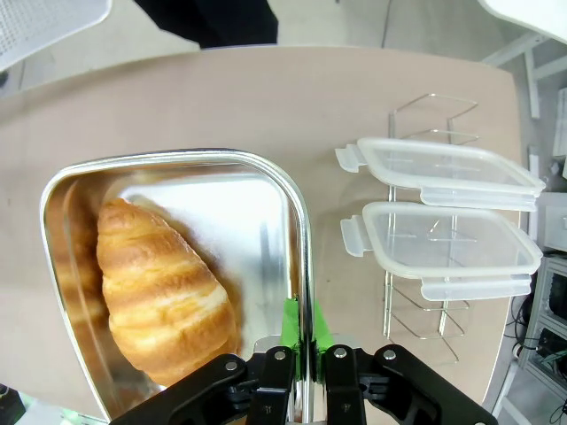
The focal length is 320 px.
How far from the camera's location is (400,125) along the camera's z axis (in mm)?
383

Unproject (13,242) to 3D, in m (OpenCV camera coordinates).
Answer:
(-0.463, 0.039, 0.414)

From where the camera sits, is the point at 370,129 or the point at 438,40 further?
the point at 438,40

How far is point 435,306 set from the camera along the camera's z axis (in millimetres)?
408

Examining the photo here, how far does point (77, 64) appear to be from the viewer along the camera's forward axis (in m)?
1.265

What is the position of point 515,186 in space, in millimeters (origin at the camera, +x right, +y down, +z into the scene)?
(200, -28, 225)

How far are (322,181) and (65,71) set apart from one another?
163.6 cm

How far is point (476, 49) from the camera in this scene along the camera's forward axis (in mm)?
1178

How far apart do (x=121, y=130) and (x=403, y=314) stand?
1.519 ft

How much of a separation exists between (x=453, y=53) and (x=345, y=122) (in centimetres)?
123.9

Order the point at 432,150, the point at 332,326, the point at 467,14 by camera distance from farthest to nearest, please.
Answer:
the point at 467,14 > the point at 332,326 > the point at 432,150

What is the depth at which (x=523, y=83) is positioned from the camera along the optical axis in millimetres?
1145

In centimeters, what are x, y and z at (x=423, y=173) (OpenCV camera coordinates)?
(11.8, -3.9, 25.1)

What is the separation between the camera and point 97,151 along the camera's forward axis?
0.395 m

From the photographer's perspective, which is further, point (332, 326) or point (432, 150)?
point (332, 326)

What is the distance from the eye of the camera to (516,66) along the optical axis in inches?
44.89

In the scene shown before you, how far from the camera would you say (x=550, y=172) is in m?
1.183

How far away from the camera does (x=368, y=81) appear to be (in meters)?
0.378

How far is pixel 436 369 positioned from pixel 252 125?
44.4 centimetres

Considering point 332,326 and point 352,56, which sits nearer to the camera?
point 352,56

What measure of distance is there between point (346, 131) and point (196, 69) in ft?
0.697

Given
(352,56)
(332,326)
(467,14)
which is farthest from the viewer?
(467,14)

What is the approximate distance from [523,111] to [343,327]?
1.451 meters
